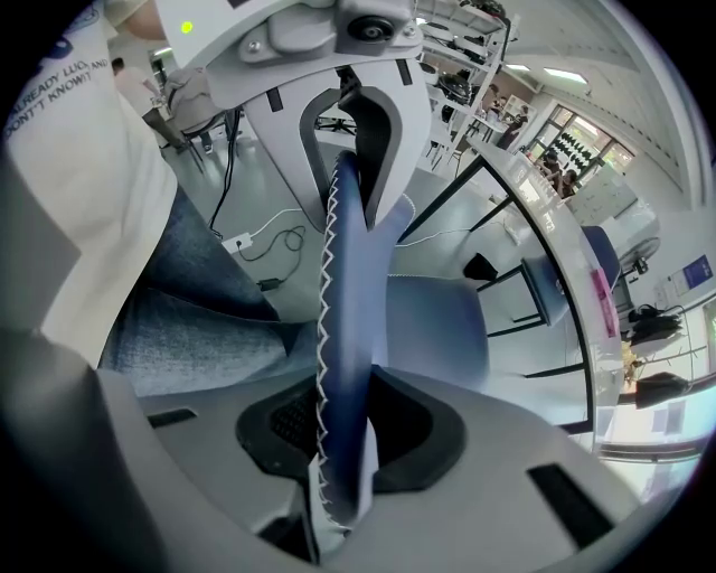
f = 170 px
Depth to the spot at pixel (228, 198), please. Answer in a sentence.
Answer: The camera sees the spot at pixel (228, 198) at a depth of 1.132 meters.
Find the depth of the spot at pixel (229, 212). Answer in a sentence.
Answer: The depth of the spot at pixel (229, 212) is 1.083 meters.
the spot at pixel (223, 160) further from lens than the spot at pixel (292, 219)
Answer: Yes
